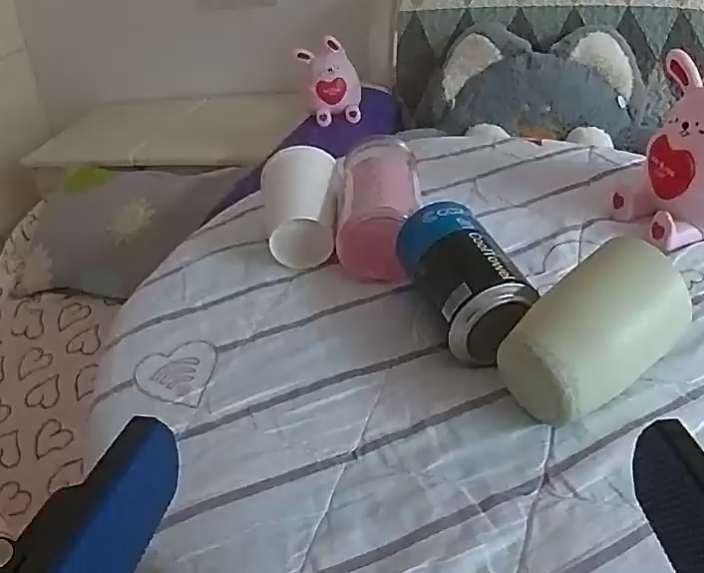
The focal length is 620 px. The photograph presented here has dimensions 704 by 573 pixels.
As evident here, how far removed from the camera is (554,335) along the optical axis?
0.313 m

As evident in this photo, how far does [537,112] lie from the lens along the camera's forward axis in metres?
1.026

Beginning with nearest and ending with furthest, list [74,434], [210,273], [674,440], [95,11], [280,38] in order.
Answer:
1. [674,440]
2. [210,273]
3. [74,434]
4. [280,38]
5. [95,11]

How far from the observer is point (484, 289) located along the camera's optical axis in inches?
13.95

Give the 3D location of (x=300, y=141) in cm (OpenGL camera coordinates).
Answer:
(-9.3, 25.7, -107.6)

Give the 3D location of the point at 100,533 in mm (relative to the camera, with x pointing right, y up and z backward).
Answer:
(-40, -39, -86)

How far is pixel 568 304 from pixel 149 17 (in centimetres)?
173.6

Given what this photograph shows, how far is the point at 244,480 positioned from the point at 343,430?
0.066 m

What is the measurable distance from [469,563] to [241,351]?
22.1cm

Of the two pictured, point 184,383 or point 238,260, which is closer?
point 184,383

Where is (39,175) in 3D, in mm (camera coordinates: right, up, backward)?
(-949, 323, -1671)

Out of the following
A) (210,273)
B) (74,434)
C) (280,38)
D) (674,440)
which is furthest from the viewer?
(280,38)

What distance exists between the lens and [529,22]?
3.617 ft

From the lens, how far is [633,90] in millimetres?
1010

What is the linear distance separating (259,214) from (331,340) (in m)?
0.209

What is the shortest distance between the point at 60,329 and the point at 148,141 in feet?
1.953

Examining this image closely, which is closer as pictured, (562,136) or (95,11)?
(562,136)

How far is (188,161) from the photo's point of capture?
140.3 cm

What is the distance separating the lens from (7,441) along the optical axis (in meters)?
0.980

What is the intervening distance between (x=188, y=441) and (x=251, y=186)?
2.149 feet

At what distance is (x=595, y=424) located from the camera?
0.325 meters

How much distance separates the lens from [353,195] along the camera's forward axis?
479mm

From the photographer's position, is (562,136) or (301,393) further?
(562,136)
